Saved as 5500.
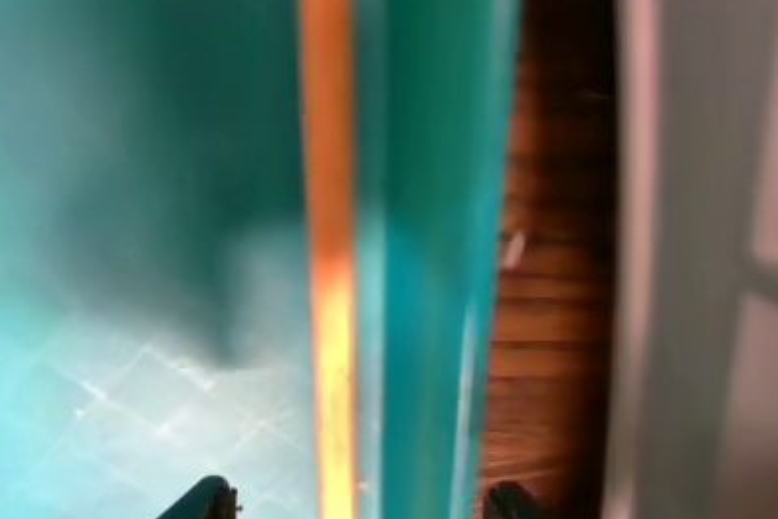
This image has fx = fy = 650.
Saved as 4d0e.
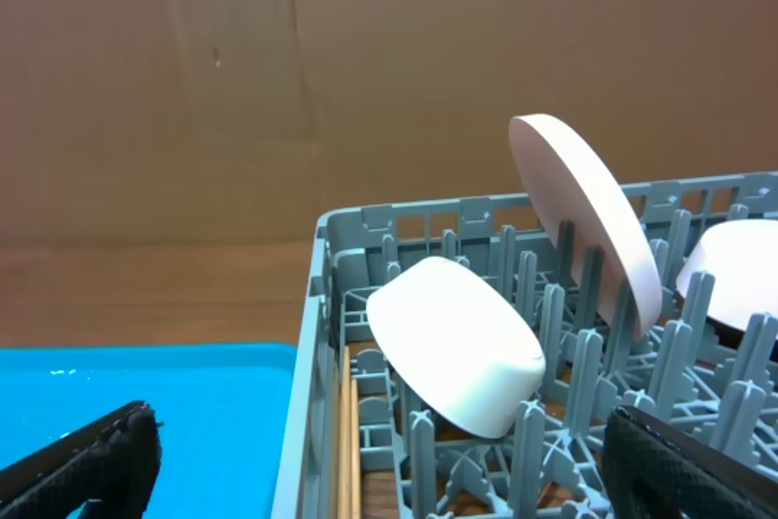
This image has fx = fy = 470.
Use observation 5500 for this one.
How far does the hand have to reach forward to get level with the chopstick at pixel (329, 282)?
Around 2.8 centimeters forward.
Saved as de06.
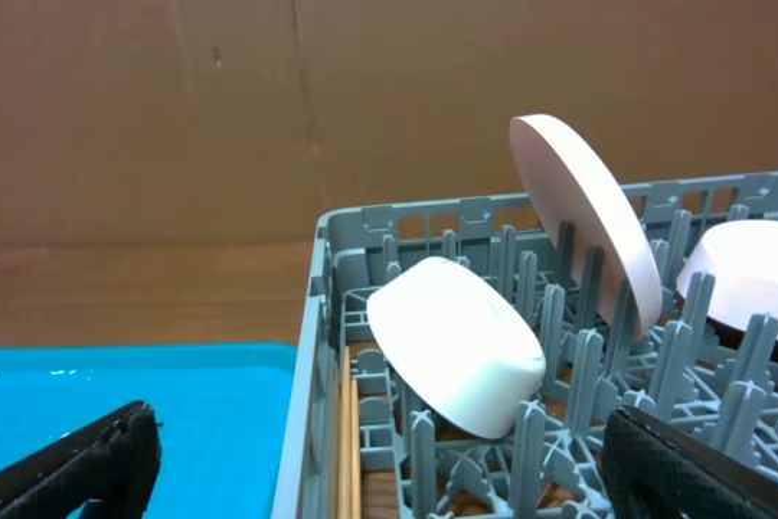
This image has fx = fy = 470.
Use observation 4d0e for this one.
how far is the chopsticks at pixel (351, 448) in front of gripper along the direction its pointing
Still 14.0 centimeters.
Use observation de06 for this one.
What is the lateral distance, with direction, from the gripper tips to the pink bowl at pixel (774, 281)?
26.4 centimeters right, approximately.
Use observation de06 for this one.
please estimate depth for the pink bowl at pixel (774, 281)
The camera is 31.1 centimeters from the pink bowl at pixel (774, 281).
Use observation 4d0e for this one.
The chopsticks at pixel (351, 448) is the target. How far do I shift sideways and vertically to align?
Move 1.7 centimeters left and 15.4 centimeters down.
